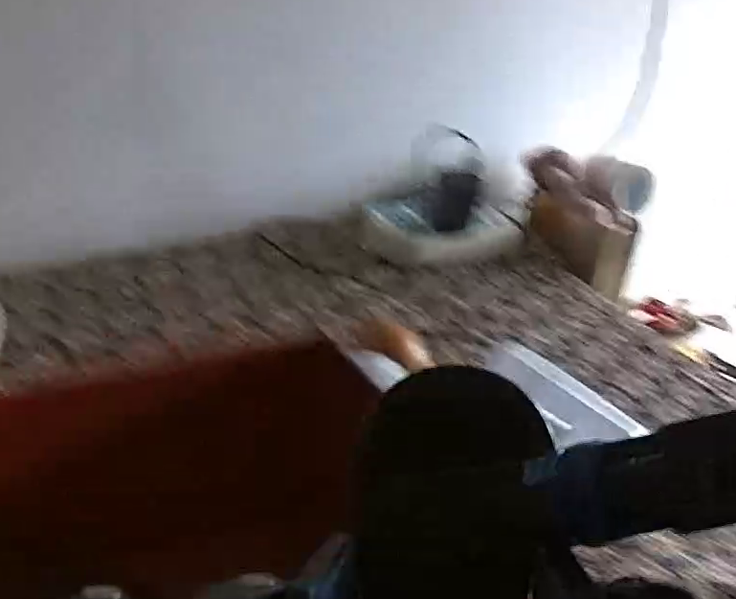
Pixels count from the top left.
Camera distance of point (414, 172) (mm)? Format: JSON
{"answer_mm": 888}

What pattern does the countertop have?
Mottled brown and grey, like granite

What's the distance from my viewpoint to the red box located at (56, 488) (mm)? Format: JSON
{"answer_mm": 339}

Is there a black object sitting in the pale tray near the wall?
Yes, there is.

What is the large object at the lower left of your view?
It is a dark red, open box or bin.

